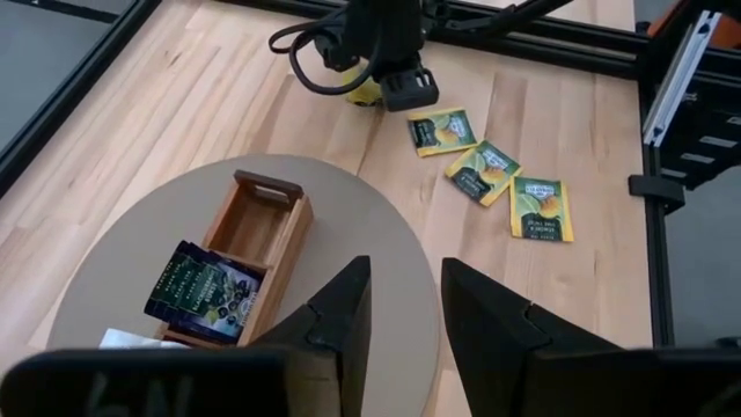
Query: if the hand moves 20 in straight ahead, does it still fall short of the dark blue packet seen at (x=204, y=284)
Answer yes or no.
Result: No
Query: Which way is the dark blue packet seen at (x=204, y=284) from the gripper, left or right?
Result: Left
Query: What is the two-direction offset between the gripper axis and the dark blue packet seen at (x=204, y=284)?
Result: 6.3 in to the left; 4.6 in down
